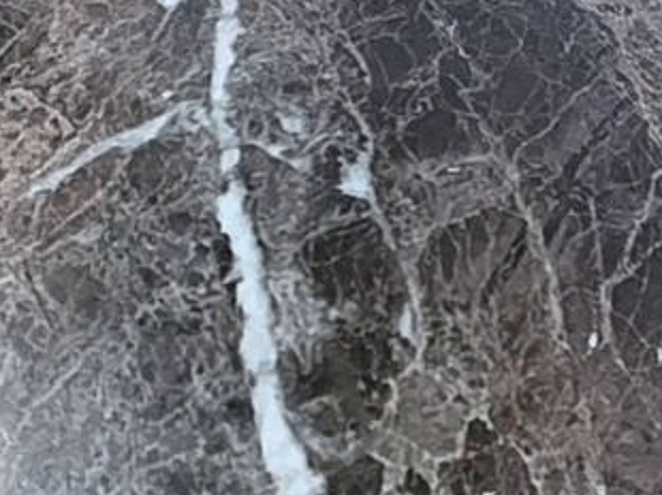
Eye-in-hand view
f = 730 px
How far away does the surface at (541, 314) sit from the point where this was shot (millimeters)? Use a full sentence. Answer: The camera sees the surface at (541, 314) at a depth of 130 millimeters.
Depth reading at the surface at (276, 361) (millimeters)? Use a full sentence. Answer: From the viewpoint of this photo, the surface at (276, 361) is 121 millimeters away.
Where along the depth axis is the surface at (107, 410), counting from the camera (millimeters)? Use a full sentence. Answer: The camera's distance to the surface at (107, 410) comes out to 114 millimeters.
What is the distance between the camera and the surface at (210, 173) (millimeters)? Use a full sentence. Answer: The surface at (210, 173) lies at roughly 142 millimeters from the camera.
